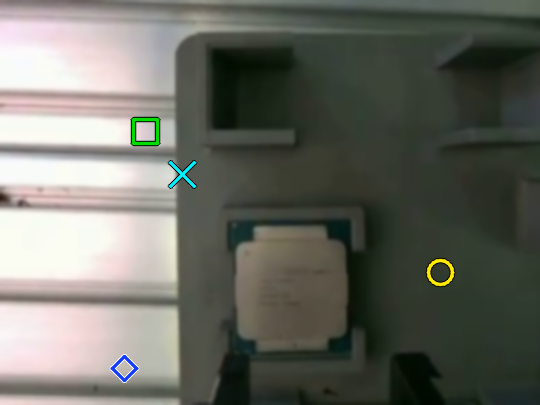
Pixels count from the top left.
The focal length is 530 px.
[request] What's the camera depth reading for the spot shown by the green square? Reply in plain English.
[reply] It's 22.3 cm away.
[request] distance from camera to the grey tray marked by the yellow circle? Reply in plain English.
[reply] 21.9 cm, roughly.
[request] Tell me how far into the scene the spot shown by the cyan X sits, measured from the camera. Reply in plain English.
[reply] Looks like 21.8 cm.
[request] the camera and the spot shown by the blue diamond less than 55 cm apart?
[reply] yes
